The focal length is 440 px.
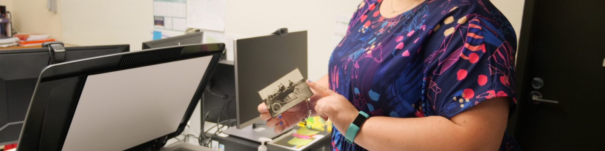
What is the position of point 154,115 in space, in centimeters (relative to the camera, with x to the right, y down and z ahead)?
(-38, 10, 112)

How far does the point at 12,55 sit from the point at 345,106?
97cm

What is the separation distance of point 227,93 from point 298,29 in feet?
2.99

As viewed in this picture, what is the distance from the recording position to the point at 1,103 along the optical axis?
1.30 metres

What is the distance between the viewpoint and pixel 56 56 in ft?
4.35

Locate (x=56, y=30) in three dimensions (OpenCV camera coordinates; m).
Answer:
(-2.24, -0.41, 4.01)

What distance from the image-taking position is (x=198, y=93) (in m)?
1.22

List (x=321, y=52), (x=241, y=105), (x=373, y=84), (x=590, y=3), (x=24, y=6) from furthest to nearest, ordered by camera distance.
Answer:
(x=24, y=6) → (x=321, y=52) → (x=590, y=3) → (x=241, y=105) → (x=373, y=84)

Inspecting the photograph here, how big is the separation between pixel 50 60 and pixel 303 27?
5.17ft

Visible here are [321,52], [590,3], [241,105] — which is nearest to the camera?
[241,105]

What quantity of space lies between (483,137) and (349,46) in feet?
1.36

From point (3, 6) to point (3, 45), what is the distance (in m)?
0.47

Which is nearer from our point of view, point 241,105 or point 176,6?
point 241,105

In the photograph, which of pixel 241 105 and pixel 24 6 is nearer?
pixel 241 105

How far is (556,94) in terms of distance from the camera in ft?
7.11

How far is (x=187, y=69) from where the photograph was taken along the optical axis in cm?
110

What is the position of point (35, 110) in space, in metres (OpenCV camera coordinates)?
(-0.50, 0.07, 0.82)

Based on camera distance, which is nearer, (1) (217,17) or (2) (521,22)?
(2) (521,22)

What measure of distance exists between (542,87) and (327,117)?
1587 millimetres

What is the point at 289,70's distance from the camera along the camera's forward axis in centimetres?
179

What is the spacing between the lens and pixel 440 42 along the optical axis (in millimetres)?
896

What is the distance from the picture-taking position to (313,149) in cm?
174

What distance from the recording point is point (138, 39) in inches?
138
